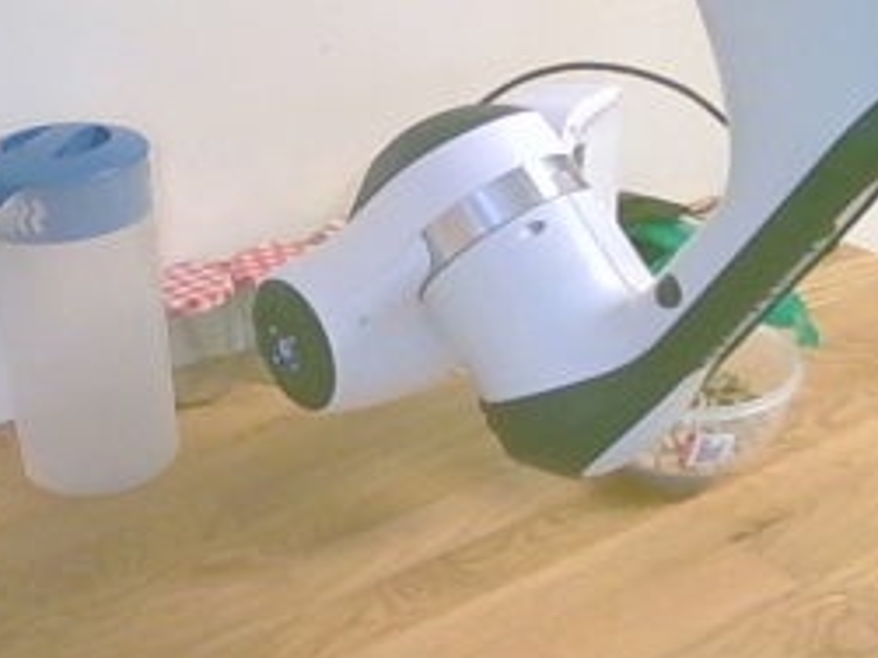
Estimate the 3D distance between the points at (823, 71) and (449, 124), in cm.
19.5
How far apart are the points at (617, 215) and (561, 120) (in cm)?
10.5
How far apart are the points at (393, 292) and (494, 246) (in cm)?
5.5
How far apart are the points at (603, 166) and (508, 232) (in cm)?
20.4
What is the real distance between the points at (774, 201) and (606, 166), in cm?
29.1
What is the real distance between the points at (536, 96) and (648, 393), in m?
0.251
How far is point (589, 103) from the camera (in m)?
0.763
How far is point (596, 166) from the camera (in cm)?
78.9
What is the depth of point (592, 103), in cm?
76.4
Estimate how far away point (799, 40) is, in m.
0.470
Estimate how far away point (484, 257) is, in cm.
61.5
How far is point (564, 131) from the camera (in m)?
0.748
